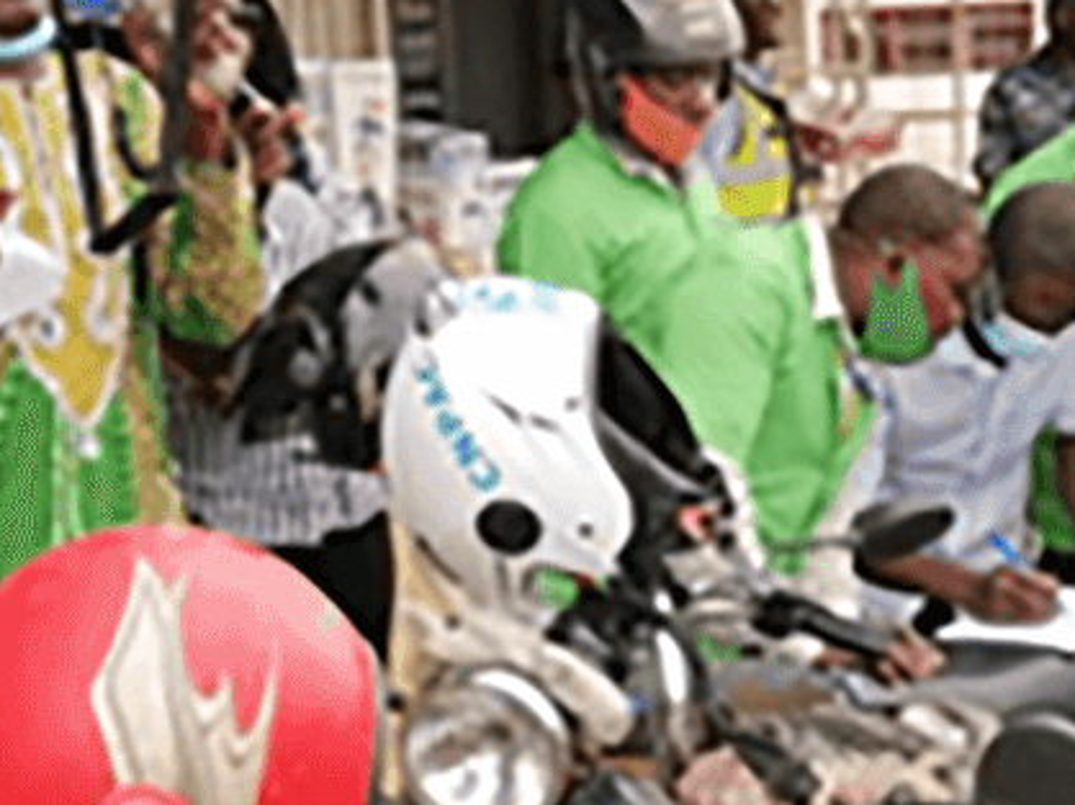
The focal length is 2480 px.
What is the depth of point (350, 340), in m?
2.574
